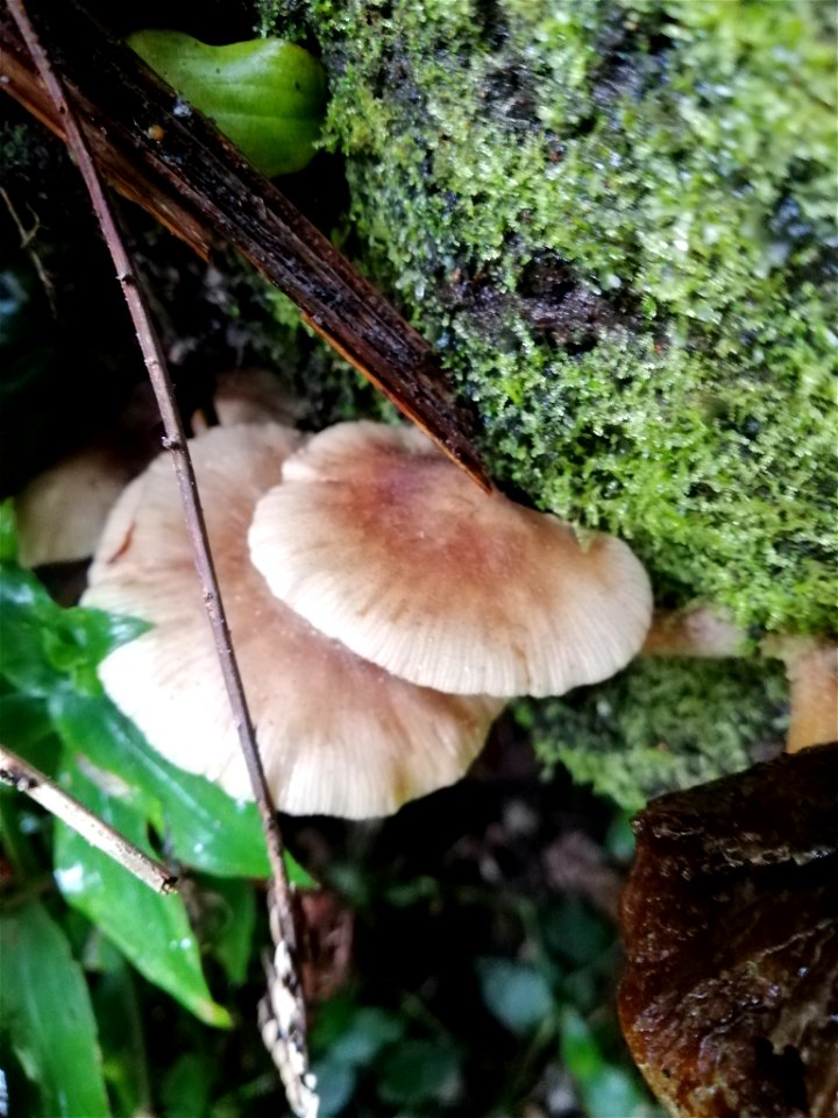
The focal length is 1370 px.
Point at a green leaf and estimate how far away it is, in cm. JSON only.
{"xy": [132, 903], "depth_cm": 17.5}
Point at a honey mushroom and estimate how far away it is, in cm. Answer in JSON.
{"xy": [278, 656], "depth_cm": 17.5}
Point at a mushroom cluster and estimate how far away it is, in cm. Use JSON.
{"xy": [353, 614], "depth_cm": 16.4}
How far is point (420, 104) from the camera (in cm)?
15.4
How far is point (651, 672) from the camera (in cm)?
19.7
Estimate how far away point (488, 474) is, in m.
0.178
